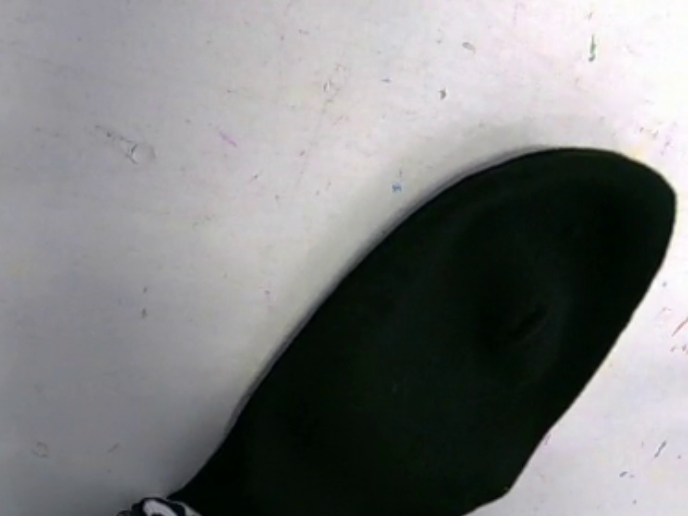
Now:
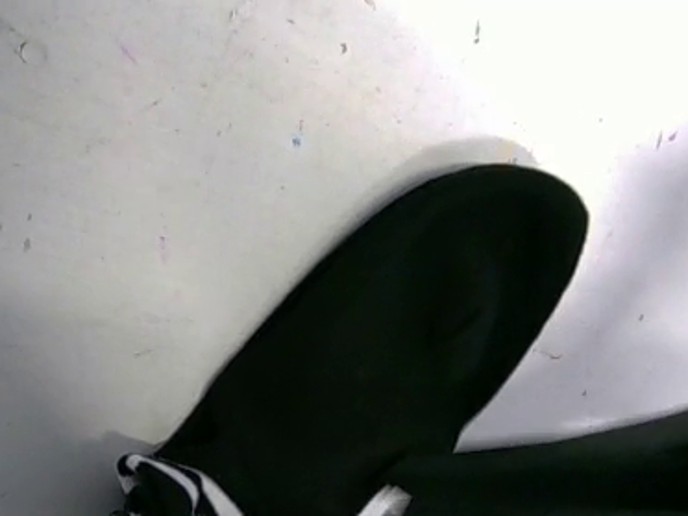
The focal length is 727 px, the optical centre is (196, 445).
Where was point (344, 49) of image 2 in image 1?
[443, 94]
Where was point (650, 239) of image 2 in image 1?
out of view
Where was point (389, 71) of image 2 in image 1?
[493, 106]
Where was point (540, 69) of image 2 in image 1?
[671, 70]
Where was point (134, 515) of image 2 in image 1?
moved
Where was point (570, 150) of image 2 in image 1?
out of view
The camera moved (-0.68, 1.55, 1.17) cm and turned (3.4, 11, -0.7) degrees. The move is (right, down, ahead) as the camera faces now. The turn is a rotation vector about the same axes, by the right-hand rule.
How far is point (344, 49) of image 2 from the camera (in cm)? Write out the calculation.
Same point in image 1: (443, 94)
Lens distortion: small
Without the rotation = (443, 94) rotated by (-3.4, -11, 0.7) degrees = (295, 162)
Disparity in y = 162 − 49 = 113 px
Pixels from centre = 162 − 445 = -283 px
Depth = (focal length × move down − pixels from centre × move ahead) / disparity = (727 × 1.55 − (-283) × 1.17) / 113 = (1126.85 − (-331.11)) / 113 = 1457.96 / 113 = 12.9 cm
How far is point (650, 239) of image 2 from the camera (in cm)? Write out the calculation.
Same point in image 1: out of view, so can't triangulate
Estimated depth ≈ 22.5 cm
